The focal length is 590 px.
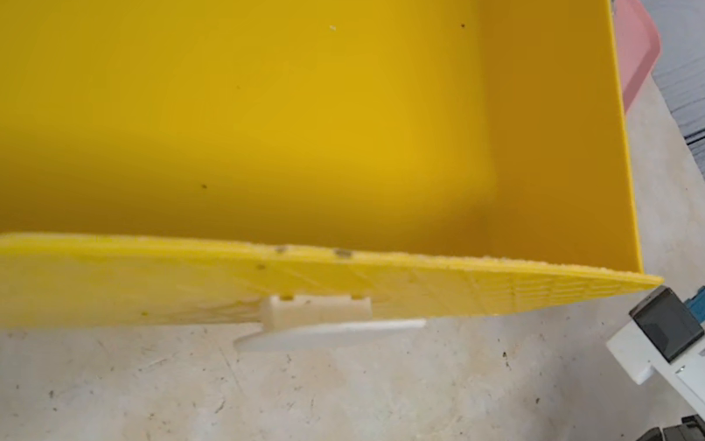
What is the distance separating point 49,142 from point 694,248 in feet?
1.822

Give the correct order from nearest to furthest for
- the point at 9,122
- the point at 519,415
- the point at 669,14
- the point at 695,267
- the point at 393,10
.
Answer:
1. the point at 9,122
2. the point at 393,10
3. the point at 519,415
4. the point at 695,267
5. the point at 669,14

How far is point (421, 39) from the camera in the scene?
0.678ft

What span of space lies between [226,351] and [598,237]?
18.3cm

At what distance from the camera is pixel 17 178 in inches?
5.58

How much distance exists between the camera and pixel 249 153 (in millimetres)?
168

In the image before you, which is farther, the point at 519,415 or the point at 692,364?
the point at 519,415

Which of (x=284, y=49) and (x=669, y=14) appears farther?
(x=669, y=14)

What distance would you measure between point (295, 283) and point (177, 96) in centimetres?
6.6

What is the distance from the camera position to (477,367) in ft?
1.138

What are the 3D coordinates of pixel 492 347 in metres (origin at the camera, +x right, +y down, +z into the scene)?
(0.091, 0.077, 0.359)

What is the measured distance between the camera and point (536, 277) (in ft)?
0.446

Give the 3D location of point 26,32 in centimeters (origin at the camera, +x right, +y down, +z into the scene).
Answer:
(-7.1, -3.8, 15.1)

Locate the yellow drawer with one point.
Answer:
(135,284)

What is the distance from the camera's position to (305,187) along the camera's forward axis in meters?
0.173

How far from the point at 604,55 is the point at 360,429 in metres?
0.205

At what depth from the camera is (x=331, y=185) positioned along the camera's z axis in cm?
17.7

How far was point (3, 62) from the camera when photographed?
0.147 metres
